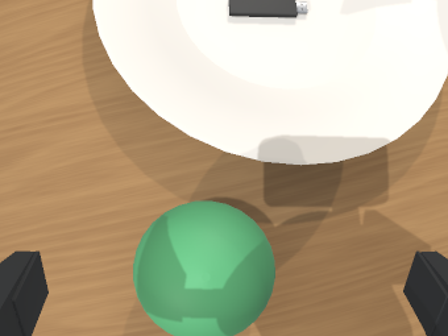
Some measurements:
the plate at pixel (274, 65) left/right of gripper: right
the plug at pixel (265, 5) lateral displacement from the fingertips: right 0.034 meters
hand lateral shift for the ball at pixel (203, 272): left 0.005 meters
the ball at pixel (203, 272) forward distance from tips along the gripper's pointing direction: 0.056 meters
